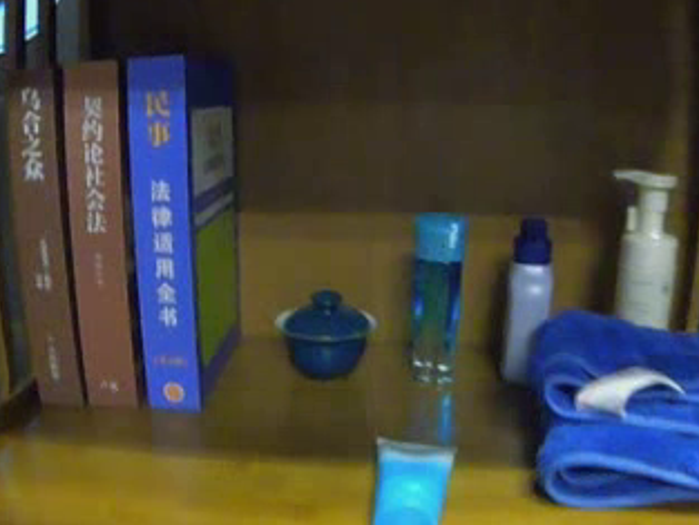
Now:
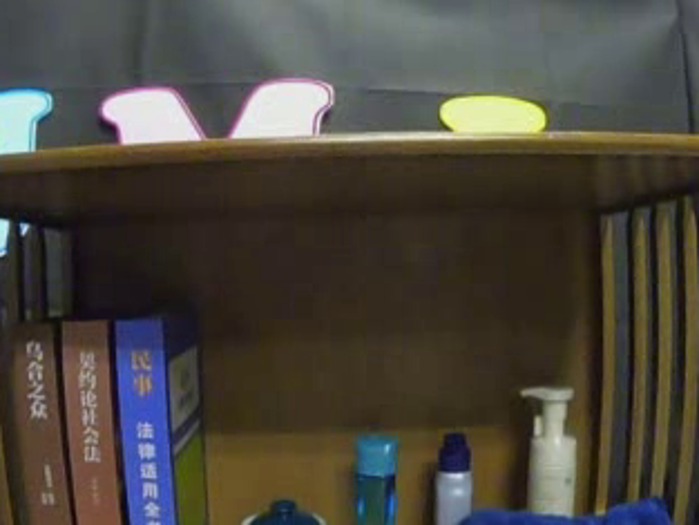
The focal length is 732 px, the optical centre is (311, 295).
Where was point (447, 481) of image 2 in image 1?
[524, 276]
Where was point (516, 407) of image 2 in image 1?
[607, 197]
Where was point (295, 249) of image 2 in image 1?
[352, 9]
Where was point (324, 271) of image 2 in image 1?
[386, 35]
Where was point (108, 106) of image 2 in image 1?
out of view
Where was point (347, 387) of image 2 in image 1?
[408, 170]
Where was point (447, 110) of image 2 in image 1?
out of view
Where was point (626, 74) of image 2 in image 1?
out of view
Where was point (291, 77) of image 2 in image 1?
out of view
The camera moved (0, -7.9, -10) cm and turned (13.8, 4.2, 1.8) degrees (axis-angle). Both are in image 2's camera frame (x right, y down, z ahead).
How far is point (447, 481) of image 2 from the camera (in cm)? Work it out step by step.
Match in image 1: (524, 276)
Lens distortion: too large to triangulate
Depth by eye ≈ 61.8 cm
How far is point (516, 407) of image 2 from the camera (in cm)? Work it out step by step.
Match in image 1: (607, 197)
Lens distortion: too large to triangulate
Depth by eye ≈ 71.4 cm
